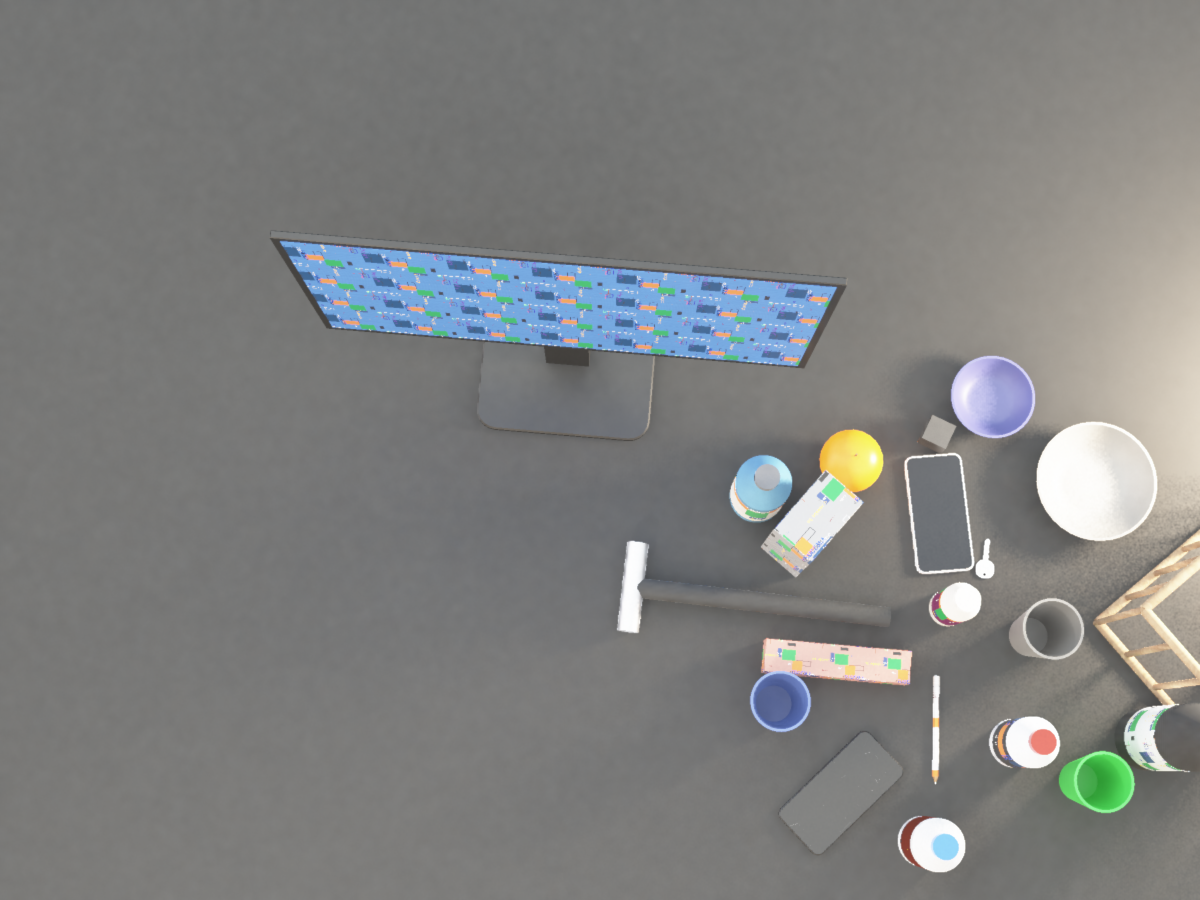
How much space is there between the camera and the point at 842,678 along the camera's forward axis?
204.6 cm

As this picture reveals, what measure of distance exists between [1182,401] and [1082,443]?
0.480 feet

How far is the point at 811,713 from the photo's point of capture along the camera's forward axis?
2068 mm

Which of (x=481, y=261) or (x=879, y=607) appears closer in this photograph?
(x=481, y=261)

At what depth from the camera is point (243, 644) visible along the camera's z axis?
2084 mm

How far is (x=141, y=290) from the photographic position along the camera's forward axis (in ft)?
7.11

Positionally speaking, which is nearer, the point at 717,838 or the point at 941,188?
the point at 717,838

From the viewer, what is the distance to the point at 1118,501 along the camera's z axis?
6.928 ft

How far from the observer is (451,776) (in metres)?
2.06

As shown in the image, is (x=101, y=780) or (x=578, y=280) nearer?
(x=578, y=280)

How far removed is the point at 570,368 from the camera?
2138 millimetres

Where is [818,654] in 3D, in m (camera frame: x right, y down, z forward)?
(0.266, 0.249, 2.045)

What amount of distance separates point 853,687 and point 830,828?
0.17 meters

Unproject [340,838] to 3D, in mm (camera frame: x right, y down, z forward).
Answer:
(-315, 472, 2041)

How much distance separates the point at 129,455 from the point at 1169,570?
51.02 inches

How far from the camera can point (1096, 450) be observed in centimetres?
212.1

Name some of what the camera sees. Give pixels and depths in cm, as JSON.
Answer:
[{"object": "hammer", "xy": [729, 598], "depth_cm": 206.9}, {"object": "phone", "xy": [938, 513], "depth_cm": 210.6}]

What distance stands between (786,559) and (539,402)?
370 mm
